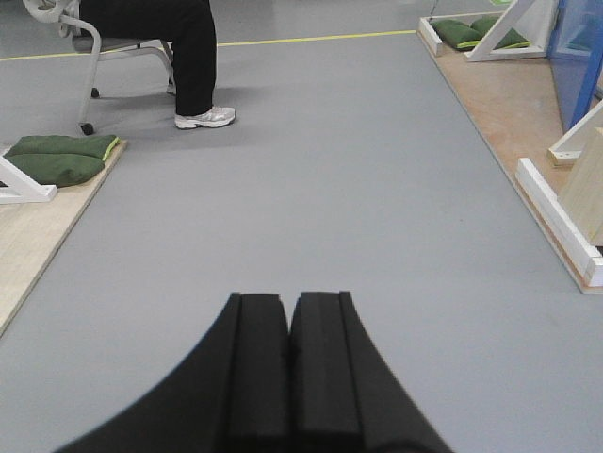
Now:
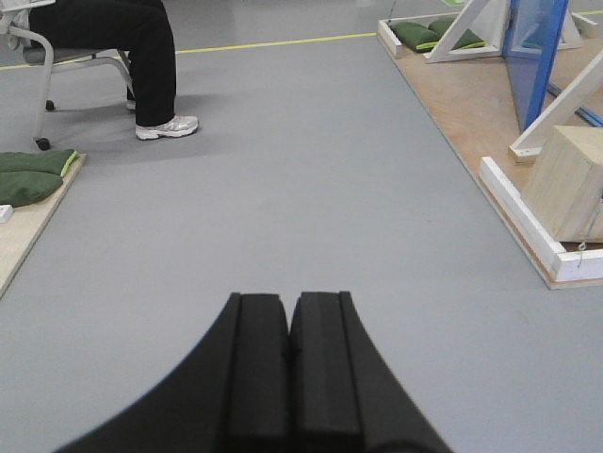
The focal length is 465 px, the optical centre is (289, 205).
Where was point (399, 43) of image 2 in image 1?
[439, 41]
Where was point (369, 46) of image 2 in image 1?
[409, 43]
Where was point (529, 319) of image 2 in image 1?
[558, 322]
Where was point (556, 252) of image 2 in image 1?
[591, 256]
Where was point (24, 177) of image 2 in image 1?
[69, 160]
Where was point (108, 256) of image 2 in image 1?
[144, 237]
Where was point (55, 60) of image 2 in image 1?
[102, 49]
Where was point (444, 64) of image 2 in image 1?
[485, 64]
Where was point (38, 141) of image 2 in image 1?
[82, 126]
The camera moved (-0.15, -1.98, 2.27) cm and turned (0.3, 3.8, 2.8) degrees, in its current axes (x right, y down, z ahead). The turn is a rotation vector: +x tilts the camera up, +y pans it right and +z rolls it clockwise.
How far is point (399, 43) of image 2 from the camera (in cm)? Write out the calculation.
In image 1: (439, 41)
Lens distortion: small
With the camera's turn undone = (439, 41) rotated by (-0.3, -3.8, -2.8) degrees = (397, 40)
Parallax in y = 40 − 43 = -3 px, too small to triangulate
Estimated depth ≈ 271.7 cm
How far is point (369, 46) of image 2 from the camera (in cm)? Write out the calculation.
In image 1: (409, 43)
Lens distortion: small
With the camera's turn undone = (409, 43) rotated by (-0.3, -3.8, -2.8) degrees = (369, 43)
Parallax in y = 43 − 46 = -3 px, too small to triangulate
Estimated depth ≈ 301.7 cm
